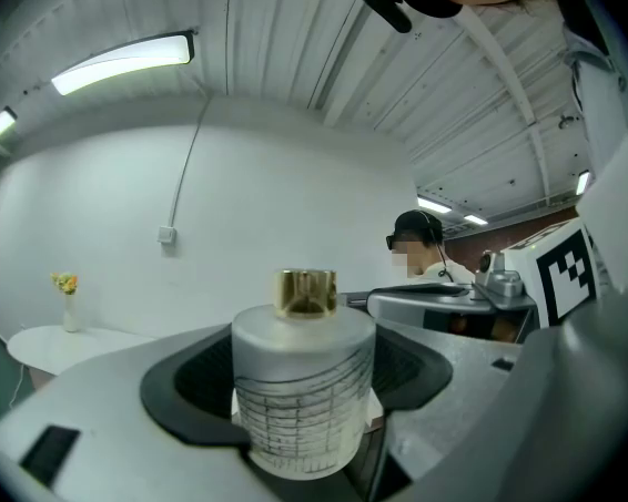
[request] What depth would a depth sensor at the camera report for the small bottle seen at <304, 389> in meters?
[reply] 0.056
[request] Of the two, pixel <341, 141> and pixel <285, 232>, which one is farther back?
[reply] pixel <341, 141>
[request] Pixel <353, 209> or pixel <210, 325>, which one's closer?
[reply] pixel <210, 325>
